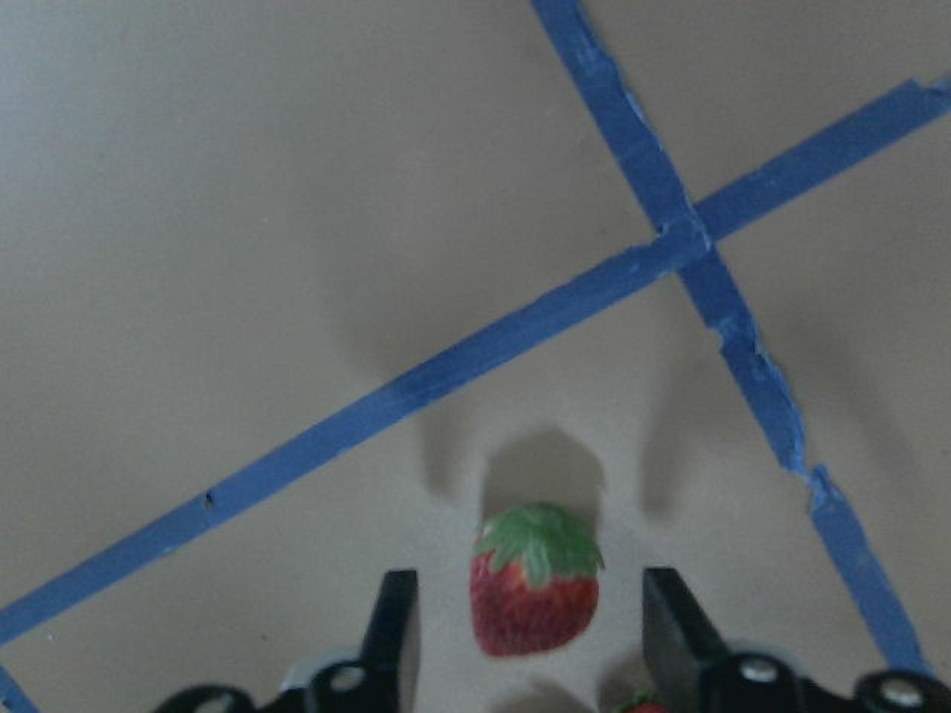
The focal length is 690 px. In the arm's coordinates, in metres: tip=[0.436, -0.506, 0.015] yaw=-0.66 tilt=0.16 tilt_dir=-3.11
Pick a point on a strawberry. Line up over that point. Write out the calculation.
Strawberry: at (537, 556)
Going straight down, the gripper lands at: (530, 607)
Gap right in the picture ≈ 0.002 m
Gap up in the picture ≈ 0.013 m
Picture right, in the arm's axes = (cos(yaw), sin(yaw)) = (cos(-0.66), sin(-0.66)) = (0.790, -0.613)
Picture up, in the arm's axes = (-sin(yaw), cos(yaw)) = (0.613, 0.790)
Move = gap right × picture right + gap up × picture up = 0.002 × (0.790, -0.613) + 0.013 × (0.613, 0.790) = (0.010, 0.009) m
New position = tip + move = (0.436, -0.506) + (0.010, 0.009) = (0.446, -0.497) m
Length of the move = √(0.010² + 0.009²) = 0.013 m
Lined up to begin with (within 0.02 m)? 0.013 < 0.02, so yes
